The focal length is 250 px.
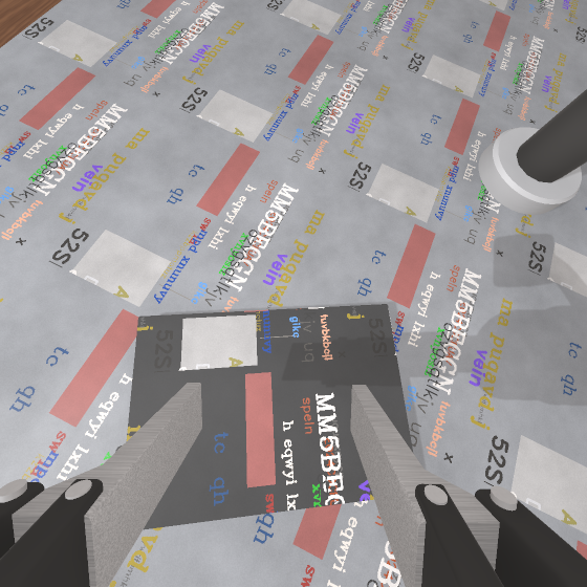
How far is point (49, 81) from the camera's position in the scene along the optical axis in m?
0.238

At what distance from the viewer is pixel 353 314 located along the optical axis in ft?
0.615

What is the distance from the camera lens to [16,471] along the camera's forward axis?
0.156 meters

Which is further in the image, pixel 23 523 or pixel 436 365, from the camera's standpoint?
pixel 436 365

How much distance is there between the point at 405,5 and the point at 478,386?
1.503 ft

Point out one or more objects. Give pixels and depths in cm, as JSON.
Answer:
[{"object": "book", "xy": [266, 406], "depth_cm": 16.6}]

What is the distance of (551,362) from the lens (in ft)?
0.674

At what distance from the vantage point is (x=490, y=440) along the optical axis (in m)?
0.185

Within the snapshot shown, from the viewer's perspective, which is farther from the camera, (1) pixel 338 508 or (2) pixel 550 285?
(2) pixel 550 285

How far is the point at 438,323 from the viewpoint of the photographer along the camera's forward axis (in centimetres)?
20.6

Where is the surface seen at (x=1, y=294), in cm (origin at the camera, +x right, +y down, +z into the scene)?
(-21.7, 0.0, 18.3)

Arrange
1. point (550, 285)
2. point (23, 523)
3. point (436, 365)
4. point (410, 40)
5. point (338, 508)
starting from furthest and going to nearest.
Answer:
point (410, 40) > point (550, 285) > point (436, 365) > point (338, 508) > point (23, 523)

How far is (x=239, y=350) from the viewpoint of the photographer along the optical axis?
0.174 meters

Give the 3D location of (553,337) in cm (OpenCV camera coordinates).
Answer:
(22.3, 3.7, 21.1)

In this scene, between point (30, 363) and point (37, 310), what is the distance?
0.038m

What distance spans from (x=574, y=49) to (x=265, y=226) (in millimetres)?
481

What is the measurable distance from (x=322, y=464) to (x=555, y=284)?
25.8cm

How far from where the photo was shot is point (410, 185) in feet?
0.793
